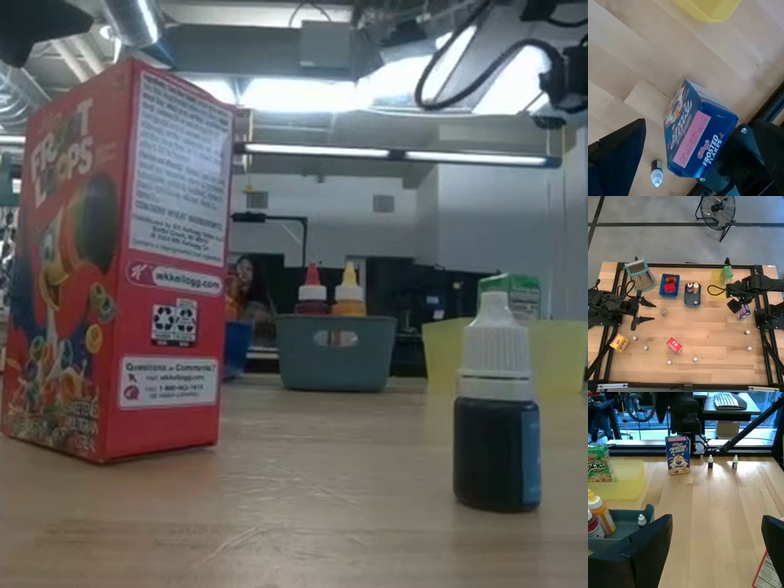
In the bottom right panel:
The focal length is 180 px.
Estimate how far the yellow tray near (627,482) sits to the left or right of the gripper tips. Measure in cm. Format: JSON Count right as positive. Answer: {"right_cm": -20.9}
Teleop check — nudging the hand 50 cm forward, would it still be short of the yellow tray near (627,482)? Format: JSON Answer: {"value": false}
